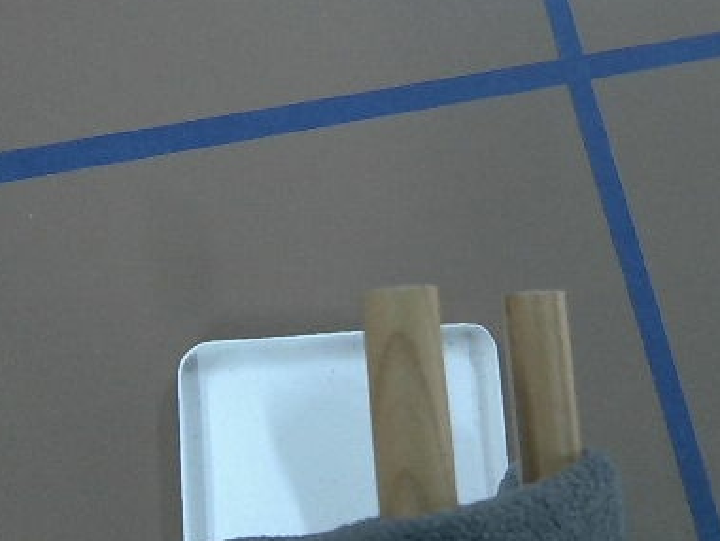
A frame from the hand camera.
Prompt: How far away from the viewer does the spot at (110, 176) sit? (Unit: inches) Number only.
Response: 11.4

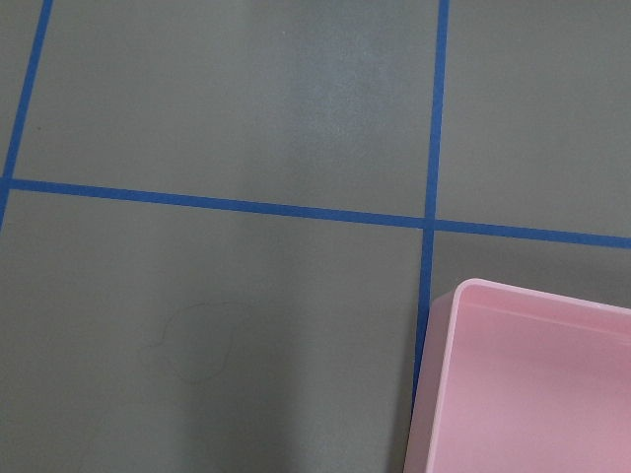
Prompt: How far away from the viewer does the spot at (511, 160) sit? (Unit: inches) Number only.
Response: 17.1

